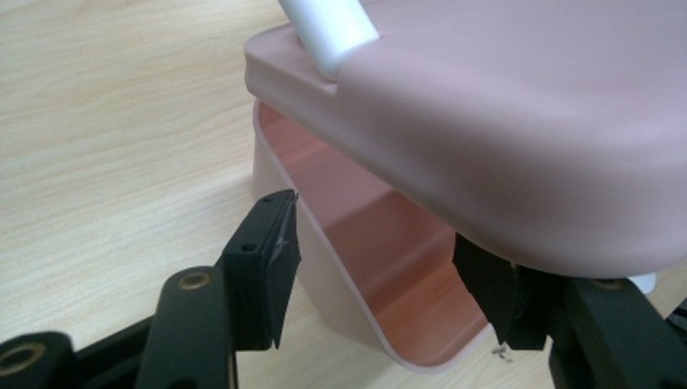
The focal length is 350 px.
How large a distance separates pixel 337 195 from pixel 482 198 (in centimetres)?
23.1

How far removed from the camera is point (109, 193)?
0.25 meters

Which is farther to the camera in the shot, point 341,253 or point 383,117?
point 341,253

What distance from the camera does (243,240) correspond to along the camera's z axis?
7.7 cm

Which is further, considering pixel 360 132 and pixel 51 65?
pixel 51 65

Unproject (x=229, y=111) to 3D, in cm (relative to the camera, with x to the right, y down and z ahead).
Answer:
(-9.6, -7.0, 29.4)

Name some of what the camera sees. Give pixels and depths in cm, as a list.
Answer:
- lid (527, 122): 6.0 cm

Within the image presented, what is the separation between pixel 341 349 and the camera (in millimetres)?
268

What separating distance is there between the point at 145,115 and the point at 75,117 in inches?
1.81

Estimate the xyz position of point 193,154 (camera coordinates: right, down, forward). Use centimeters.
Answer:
(-11.8, -3.1, 27.5)

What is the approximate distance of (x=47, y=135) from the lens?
0.815 feet

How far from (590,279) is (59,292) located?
285 mm

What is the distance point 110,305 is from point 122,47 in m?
0.20

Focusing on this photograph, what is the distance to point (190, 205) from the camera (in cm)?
26.5

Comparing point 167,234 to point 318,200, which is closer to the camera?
point 167,234

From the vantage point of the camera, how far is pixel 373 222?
0.979ft

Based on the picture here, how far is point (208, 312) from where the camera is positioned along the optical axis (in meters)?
0.06

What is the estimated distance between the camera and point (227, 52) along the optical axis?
0.31 m
